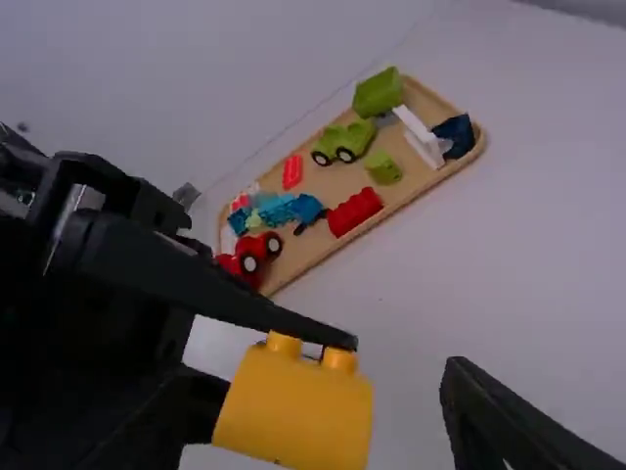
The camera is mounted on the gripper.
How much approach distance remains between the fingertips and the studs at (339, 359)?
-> 5 millimetres.
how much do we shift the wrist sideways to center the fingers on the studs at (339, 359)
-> Right by 6 millimetres.
